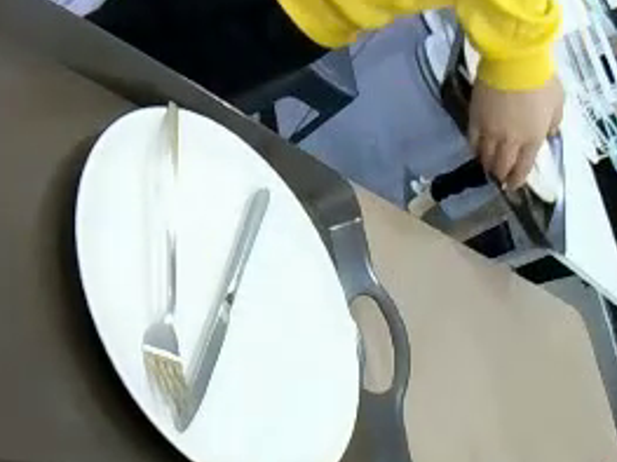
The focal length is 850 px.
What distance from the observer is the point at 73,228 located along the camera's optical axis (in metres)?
0.466

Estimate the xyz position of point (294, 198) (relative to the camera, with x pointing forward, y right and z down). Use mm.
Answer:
(637, -11, -25)

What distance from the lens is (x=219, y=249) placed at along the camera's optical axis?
0.547 metres

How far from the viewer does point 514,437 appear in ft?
2.846

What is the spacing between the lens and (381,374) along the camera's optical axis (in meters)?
0.690

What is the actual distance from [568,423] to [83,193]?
2.565ft

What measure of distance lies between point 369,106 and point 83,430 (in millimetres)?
2909

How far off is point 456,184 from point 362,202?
2855 millimetres

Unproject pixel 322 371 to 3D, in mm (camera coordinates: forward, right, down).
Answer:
(578, 9, 96)

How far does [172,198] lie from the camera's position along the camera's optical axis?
52.6 centimetres

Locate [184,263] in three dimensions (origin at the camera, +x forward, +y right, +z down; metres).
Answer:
(0.512, -0.075, 0.019)

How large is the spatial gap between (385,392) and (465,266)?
1.065ft

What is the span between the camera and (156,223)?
1.654 ft

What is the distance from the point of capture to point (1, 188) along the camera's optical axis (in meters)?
0.431

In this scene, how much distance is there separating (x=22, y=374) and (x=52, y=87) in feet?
0.599

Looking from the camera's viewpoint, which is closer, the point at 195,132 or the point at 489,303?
the point at 195,132

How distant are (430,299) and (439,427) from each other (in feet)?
0.461

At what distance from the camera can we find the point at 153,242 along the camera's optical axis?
497 mm

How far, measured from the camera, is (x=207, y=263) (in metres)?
0.532
